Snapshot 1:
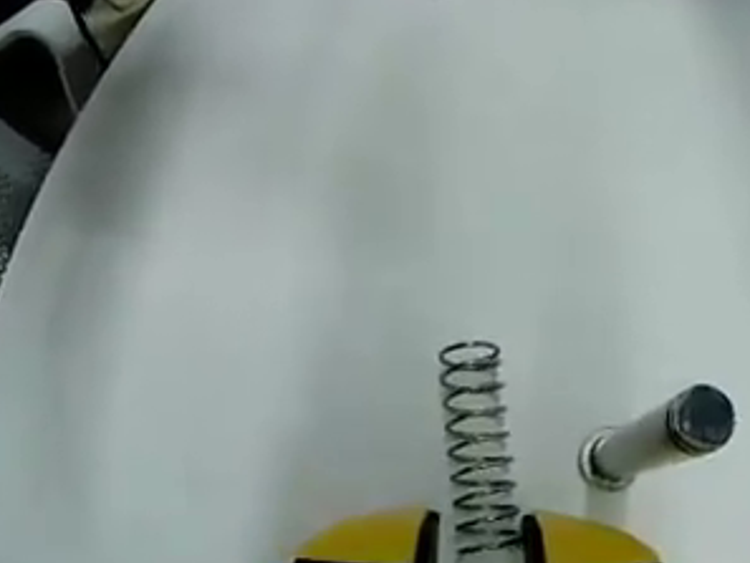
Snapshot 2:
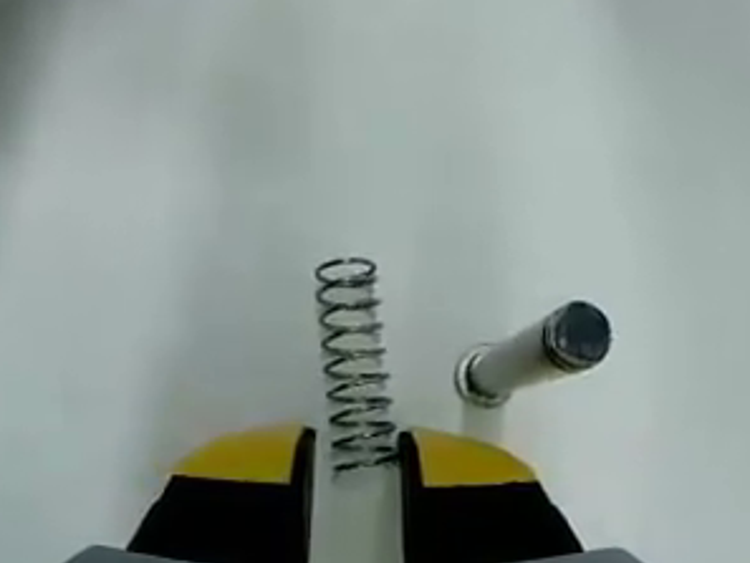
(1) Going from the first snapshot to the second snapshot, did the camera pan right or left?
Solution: right
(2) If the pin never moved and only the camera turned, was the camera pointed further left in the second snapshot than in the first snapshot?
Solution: no
